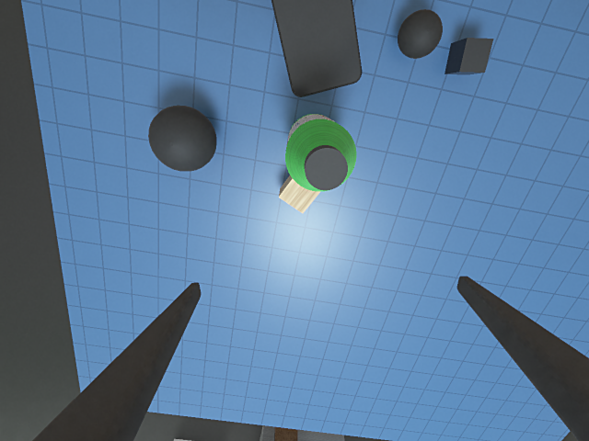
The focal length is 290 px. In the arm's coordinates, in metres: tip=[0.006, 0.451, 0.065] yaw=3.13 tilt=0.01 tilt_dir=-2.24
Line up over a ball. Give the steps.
Ball: pixel (182, 138)
Going straight down, the gripper lands at: (310, 185)
Error right in the picture ≈ -0.117 m
Error up in the picture ≈ 0.035 m
Picture right, in the arm's axes = (cos(yaw), sin(yaw)) = (cos(3.13), sin(3.13)) = (-1.000, 0.012)
Picture up, in the arm's axes = (-sin(yaw), cos(yaw)) = (-0.012, -1.000)
Move = error right × picture right + error up × picture up = -0.117 × (-1.000, 0.012) + 0.035 × (-0.012, -1.000) = (0.117, -0.036) m
Goal = tip + move = (0.006, 0.451) + (0.117, -0.036) = (0.123, 0.415) m
Distance to move = √(0.117² + (-0.036)²) = 0.122 m
Lined up before moving (within 0.02 m)? 0.122 ≥ 0.02, so no
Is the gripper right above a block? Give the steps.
Block: pixel (296, 195)
Going straight down, the gripper lands at: (310, 185)
Error right in the picture ≈ -0.012 m
Error up in the picture ≈ -0.035 m
Picture right, in the arm's axes = (cos(yaw), sin(yaw)) = (cos(3.13), sin(3.13)) = (-1.000, 0.012)
Picture up, in the arm's axes = (-sin(yaw), cos(yaw)) = (-0.012, -1.000)
Move = error right × picture right + error up × picture up = -0.012 × (-1.000, 0.012) + (-0.035) × (-0.012, -1.000) = (0.012, 0.035) m
Goal = tip + move = (0.006, 0.451) + (0.012, 0.035) = (0.018, 0.486) m
Distance to move = √(0.012² + 0.035²) = 0.037 m
Lined up (within 0.02 m)? 0.037 ≥ 0.02, so no
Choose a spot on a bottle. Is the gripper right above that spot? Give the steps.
Bottle: pixel (323, 158)
Going straight down, the gripper lands at: (310, 185)
Error right in the picture ≈ 0.008 m
Error up in the picture ≈ 0.027 m
Picture right, in the arm's axes = (cos(yaw), sin(yaw)) = (cos(3.13), sin(3.13)) = (-1.000, 0.012)
Picture up, in the arm's axes = (-sin(yaw), cos(yaw)) = (-0.012, -1.000)
Move = error right × picture right + error up × picture up = 0.008 × (-1.000, 0.012) + 0.027 × (-0.012, -1.000) = (-0.008, -0.027) m
Goal = tip + move = (0.006, 0.451) + (-0.008, -0.027) = (-0.002, 0.424) m
Distance to move = √((-0.008)² + (-0.027)²) = 0.028 m
Lined up (within 0.02 m)? 0.028 ≥ 0.02, so no
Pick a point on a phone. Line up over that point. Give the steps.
Phone: pixel (318, 44)
Going straight down, the gripper lands at: (310, 185)
Error right in the picture ≈ 0.016 m
Error up in the picture ≈ 0.115 m
Picture right, in the arm's axes = (cos(yaw), sin(yaw)) = (cos(3.13), sin(3.13)) = (-1.000, 0.012)
Picture up, in the arm's axes = (-sin(yaw), cos(yaw)) = (-0.012, -1.000)
Move = error right × picture right + error up × picture up = 0.016 × (-1.000, 0.012) + 0.115 × (-0.012, -1.000) = (-0.017, -0.115) m
Goal = tip + move = (0.006, 0.451) + (-0.017, -0.115) = (-0.011, 0.336) m
Distance to move = √((-0.017)² + (-0.115)²) = 0.116 m
Lined up before moving (within 0.02 m)? 0.116 ≥ 0.02, so no
